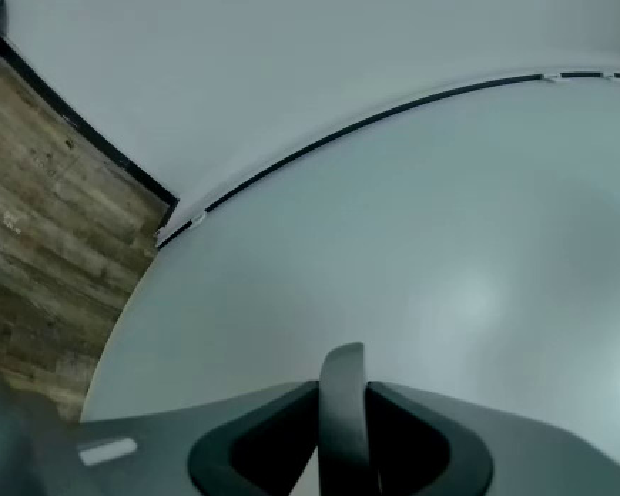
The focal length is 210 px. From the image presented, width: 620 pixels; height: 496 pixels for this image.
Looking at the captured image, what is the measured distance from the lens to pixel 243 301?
1.431 feet

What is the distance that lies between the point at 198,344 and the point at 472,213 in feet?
1.932

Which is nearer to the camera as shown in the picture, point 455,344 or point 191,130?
point 455,344

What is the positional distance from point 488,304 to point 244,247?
1.647 ft

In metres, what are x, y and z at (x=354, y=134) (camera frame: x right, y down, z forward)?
(0.108, -0.300, 0.536)

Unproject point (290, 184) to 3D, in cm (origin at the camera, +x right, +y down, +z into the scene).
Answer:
(-5.4, -16.8, 57.4)

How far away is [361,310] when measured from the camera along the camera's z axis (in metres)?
0.284

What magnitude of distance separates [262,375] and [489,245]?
15.38 inches

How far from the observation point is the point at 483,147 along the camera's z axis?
29.8 centimetres

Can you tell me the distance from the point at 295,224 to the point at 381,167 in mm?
213

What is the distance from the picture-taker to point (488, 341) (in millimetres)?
172

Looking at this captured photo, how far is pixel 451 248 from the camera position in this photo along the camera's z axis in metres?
0.252

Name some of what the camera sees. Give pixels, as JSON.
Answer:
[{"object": "handle", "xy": [342, 446]}]

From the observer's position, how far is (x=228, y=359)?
1.230 ft

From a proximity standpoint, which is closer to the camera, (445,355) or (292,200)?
(445,355)

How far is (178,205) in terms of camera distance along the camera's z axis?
88.1 centimetres

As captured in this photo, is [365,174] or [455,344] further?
[365,174]

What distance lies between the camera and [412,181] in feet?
1.146
